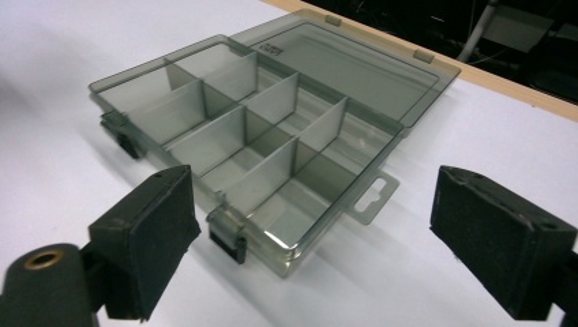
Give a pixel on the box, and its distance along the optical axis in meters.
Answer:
[273,128], 0.204 meters

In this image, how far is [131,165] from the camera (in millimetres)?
223

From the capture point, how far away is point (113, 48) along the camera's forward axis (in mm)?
335

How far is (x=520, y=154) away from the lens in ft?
0.848

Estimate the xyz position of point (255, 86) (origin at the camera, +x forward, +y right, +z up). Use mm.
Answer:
(291, -32, 75)

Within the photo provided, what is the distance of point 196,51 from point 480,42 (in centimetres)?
177.7

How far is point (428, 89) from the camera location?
1.042 feet

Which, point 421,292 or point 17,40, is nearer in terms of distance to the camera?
point 421,292

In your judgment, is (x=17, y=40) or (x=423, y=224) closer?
(x=423, y=224)

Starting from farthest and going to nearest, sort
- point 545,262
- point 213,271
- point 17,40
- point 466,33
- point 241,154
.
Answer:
1. point 466,33
2. point 17,40
3. point 241,154
4. point 213,271
5. point 545,262

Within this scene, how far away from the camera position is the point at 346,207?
0.168 meters

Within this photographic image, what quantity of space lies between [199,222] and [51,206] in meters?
0.100

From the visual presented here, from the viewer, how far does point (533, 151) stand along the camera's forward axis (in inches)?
10.32

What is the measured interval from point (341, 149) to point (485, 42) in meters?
1.753

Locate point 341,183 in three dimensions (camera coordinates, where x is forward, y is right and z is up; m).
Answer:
(0.187, 0.033, -0.013)

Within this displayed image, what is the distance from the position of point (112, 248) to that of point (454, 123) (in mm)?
302

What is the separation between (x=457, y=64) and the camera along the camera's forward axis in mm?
411

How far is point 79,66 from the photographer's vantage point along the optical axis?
308 mm
